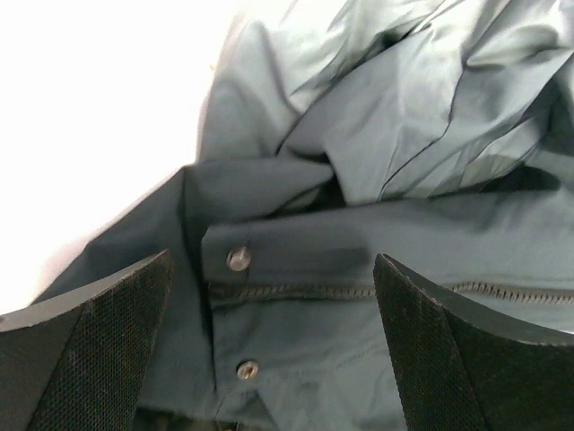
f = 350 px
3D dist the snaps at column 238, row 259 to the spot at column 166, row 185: 5.4 cm
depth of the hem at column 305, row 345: 16.6 cm
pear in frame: N
